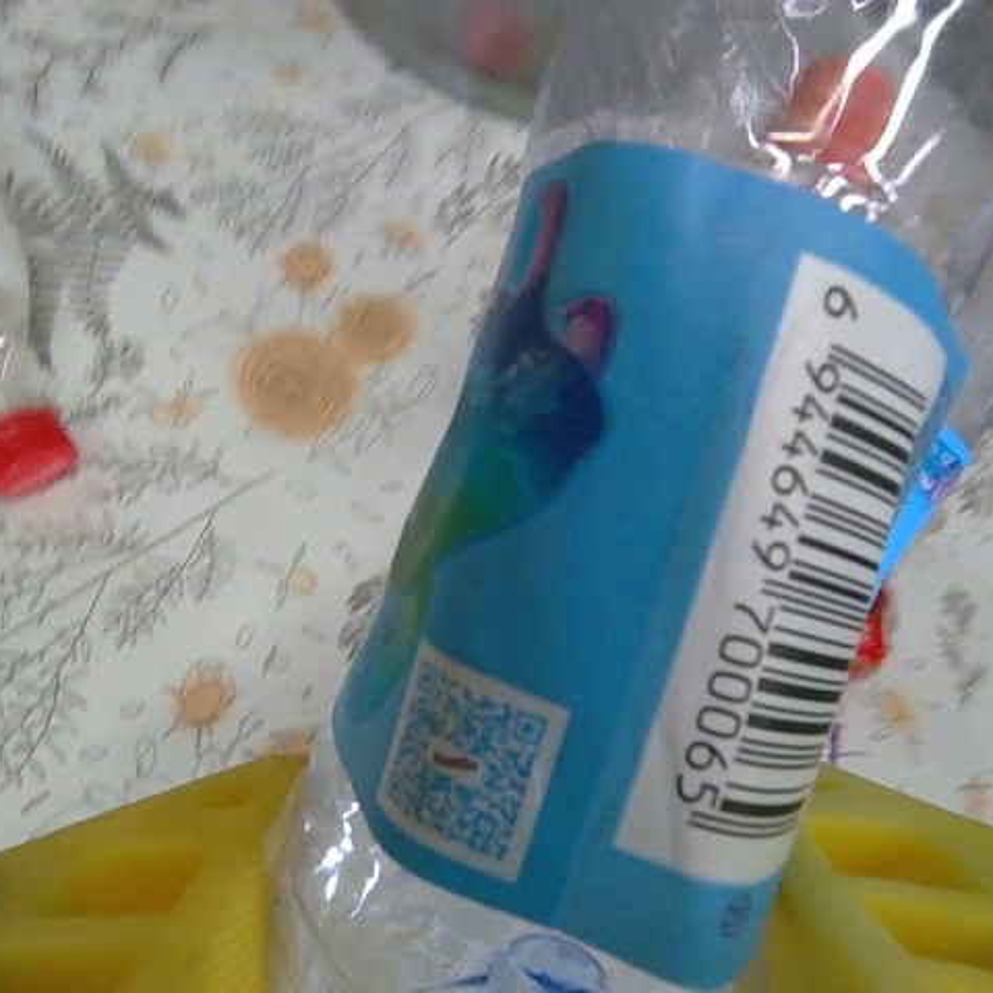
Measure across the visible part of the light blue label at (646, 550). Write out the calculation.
True span: about 4.6 cm
Endpoints: (514, 913), (780, 184)
Apparent span = sqrt((780 - 514)^2 + (913 - 184)^2) = 776 px
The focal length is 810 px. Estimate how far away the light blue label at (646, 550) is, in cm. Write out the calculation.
Depth = focal length * true span / apparent span = 810 * 4.6 / 776 = 4.8 cm
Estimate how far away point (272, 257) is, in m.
0.32
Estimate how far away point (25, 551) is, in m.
0.25
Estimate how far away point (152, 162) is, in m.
0.33
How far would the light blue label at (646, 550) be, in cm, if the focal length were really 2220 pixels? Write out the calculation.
Depth = focal length * true span / apparent span = 2220 * 4.6 / 776 = 13.2 cm
